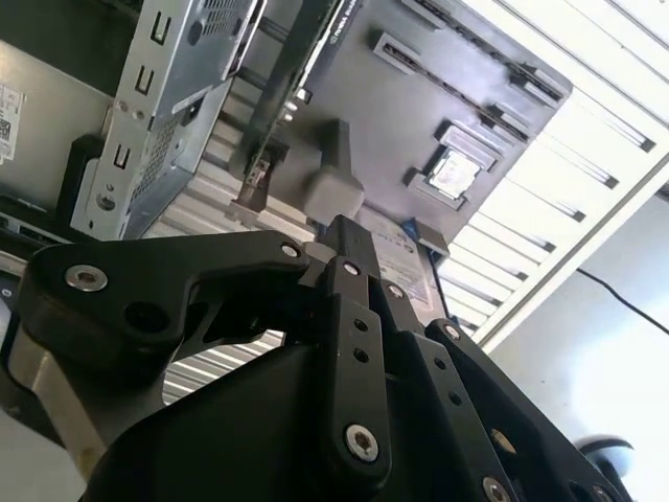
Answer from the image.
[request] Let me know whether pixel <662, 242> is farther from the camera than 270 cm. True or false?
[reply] false
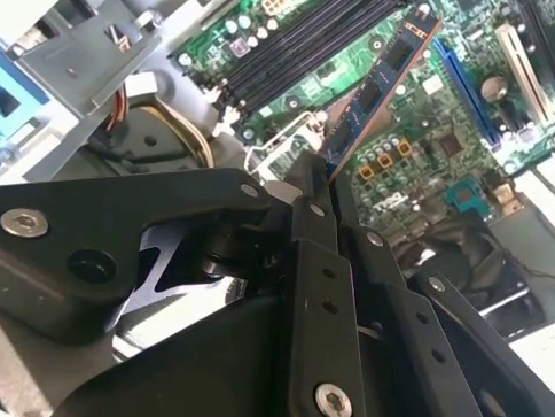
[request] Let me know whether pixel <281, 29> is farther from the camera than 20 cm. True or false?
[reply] true
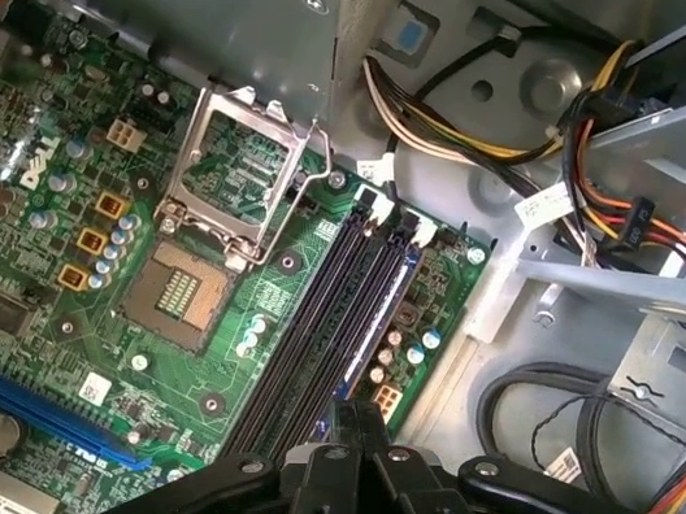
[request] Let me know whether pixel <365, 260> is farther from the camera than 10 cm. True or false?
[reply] true
